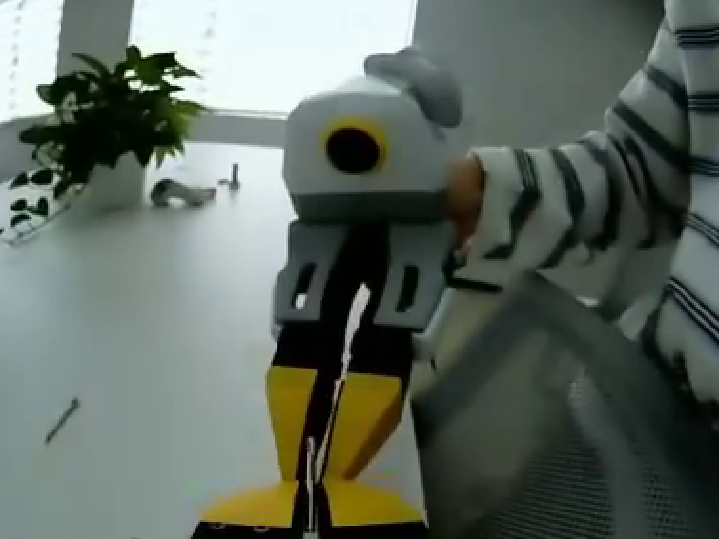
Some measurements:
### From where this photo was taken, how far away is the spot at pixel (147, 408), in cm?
Depth: 28.7 cm.

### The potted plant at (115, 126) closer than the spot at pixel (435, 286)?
No.

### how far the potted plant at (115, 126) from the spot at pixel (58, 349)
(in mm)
Approximately 549 mm.

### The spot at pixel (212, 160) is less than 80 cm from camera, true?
No.

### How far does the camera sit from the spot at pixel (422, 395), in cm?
Somewhere near 35.9 cm.

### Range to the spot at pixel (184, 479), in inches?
Depth: 9.3 in.

